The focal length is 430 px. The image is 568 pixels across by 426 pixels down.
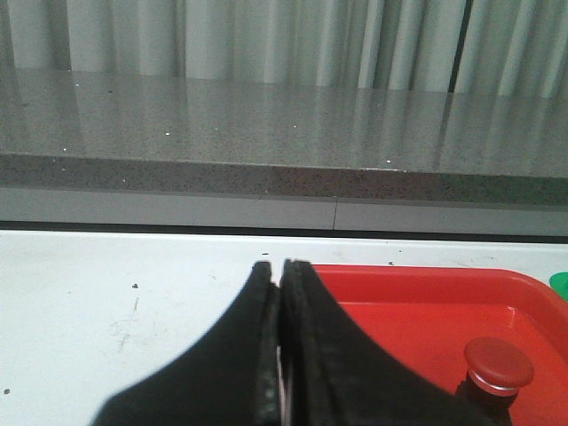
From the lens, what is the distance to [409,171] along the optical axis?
0.527m

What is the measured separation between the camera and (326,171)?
52.2 centimetres

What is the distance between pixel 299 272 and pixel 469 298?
38.2cm

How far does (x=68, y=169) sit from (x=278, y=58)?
0.707 metres

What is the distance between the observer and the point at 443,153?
60.6 cm

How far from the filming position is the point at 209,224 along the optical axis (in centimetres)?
55.6

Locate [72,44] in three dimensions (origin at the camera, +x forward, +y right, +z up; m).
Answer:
(1.027, -0.497, 0.347)

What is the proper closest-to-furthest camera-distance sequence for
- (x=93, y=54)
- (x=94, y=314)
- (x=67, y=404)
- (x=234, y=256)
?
(x=67, y=404)
(x=94, y=314)
(x=234, y=256)
(x=93, y=54)

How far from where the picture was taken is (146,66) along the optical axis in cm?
105.6

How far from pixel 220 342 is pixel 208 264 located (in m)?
0.416

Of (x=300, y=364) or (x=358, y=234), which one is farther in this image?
(x=358, y=234)

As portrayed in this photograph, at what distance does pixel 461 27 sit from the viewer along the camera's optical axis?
1.104m

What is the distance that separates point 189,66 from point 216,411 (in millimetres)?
1101

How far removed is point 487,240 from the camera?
1.908 ft

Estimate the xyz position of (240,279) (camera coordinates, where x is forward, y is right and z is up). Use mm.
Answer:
(462, -47, -91)

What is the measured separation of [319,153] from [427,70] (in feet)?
2.301

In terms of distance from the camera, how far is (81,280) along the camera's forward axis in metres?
0.444

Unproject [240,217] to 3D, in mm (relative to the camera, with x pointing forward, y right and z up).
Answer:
(554, -56, -31)

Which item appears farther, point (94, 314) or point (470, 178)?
point (470, 178)

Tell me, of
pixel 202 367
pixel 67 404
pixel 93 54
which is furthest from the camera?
pixel 93 54

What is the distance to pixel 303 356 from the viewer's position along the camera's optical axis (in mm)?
80

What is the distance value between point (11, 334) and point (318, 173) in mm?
342

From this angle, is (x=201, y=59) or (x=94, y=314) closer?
(x=94, y=314)
